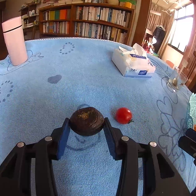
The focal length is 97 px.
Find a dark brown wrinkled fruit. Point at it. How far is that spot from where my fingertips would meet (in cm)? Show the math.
Where the fingertips would meet: at (86, 120), depth ≈ 13.1 cm
Dark brown wrinkled fruit: at (87, 121), depth ≈ 10.9 cm
Ahead = object depth - fingertip depth = 10.9 - 13.1 = -2.2 cm
Right of the fingertips ≈ 0.1 cm
Down from the fingertips ≈ -0.5 cm
Total distance = √(ahead² + right² + down²) = √((-2.2)² + 0.1² + (-0.5)²) = 2.3 cm
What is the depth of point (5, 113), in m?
0.13
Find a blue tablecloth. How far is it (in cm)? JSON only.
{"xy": [88, 73], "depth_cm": 23.3}
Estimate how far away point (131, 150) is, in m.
0.06
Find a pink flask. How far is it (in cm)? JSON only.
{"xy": [14, 42], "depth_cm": 19.0}
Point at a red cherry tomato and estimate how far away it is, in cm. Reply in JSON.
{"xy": [124, 115], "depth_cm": 14.5}
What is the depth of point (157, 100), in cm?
19.7
